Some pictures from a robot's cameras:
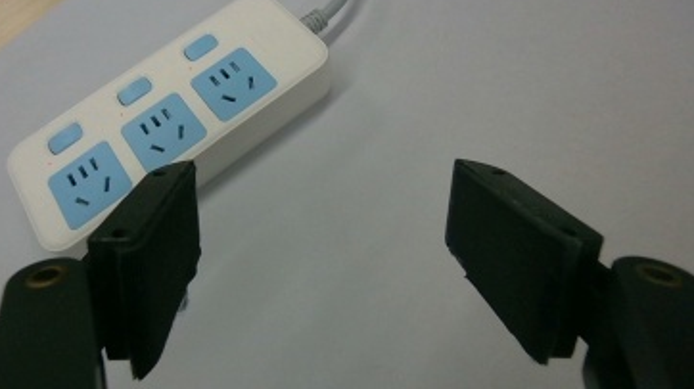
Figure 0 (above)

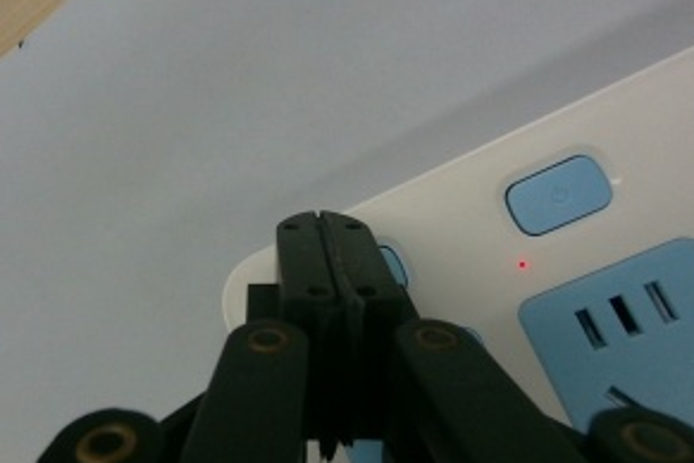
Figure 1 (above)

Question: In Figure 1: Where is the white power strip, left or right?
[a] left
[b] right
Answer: b

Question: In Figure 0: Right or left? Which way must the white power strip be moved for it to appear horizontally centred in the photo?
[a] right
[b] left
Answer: a

